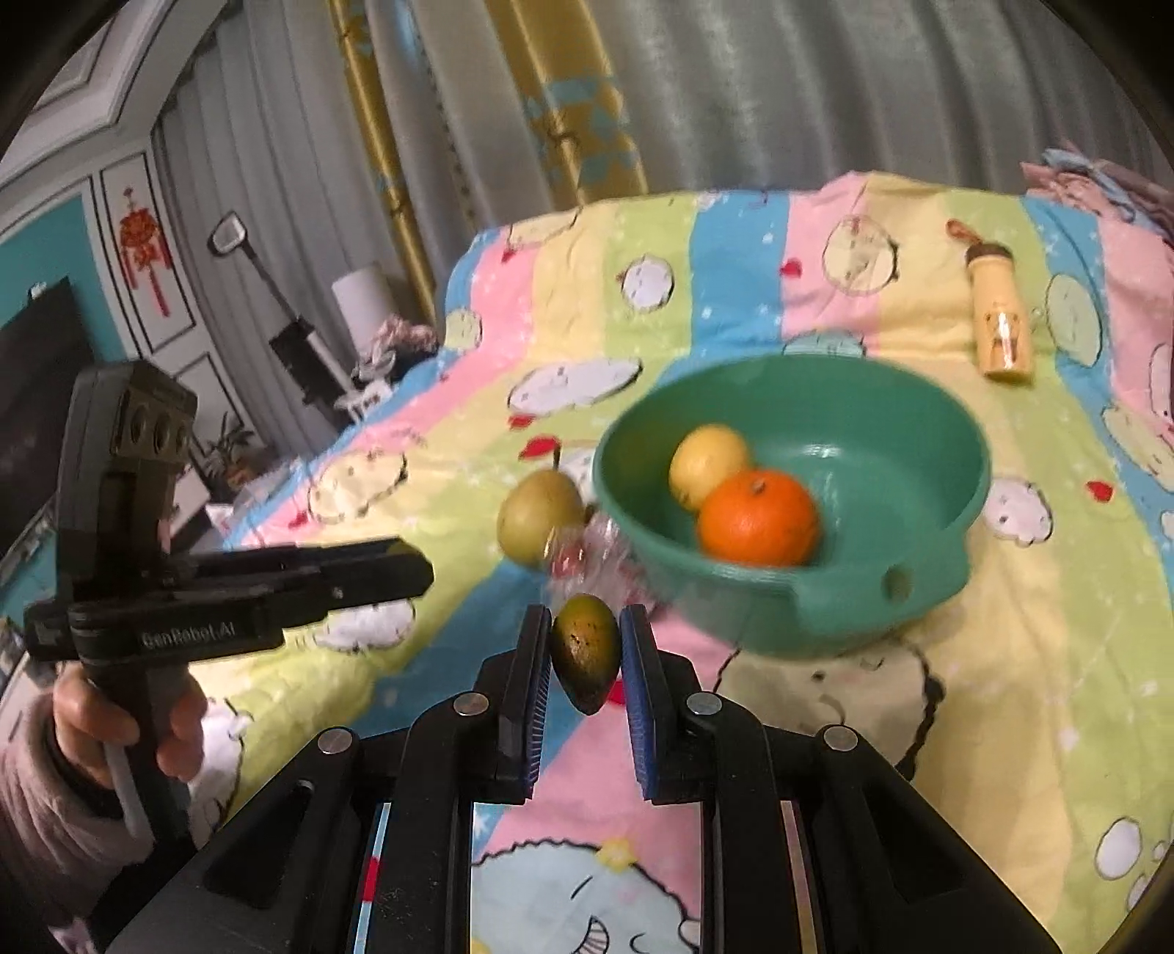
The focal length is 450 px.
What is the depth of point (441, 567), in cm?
31.4
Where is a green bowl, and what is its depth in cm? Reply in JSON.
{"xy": [890, 459], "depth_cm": 23.9}
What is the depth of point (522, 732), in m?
0.073
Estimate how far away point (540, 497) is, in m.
0.265
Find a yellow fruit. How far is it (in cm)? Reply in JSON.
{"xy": [715, 452], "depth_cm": 25.9}
